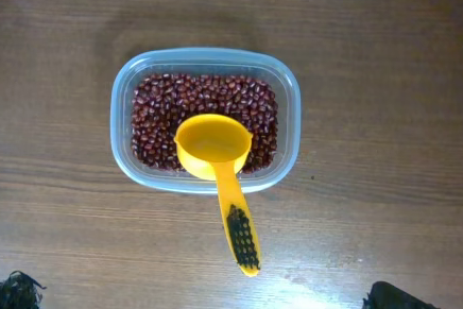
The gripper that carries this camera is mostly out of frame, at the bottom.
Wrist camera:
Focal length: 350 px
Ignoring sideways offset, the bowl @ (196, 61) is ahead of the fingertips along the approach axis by 9.3 in.
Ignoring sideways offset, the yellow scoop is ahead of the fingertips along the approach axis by 8.2 in.
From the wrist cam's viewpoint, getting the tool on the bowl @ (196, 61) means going up.
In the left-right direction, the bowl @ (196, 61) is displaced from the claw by 0.3 in left.
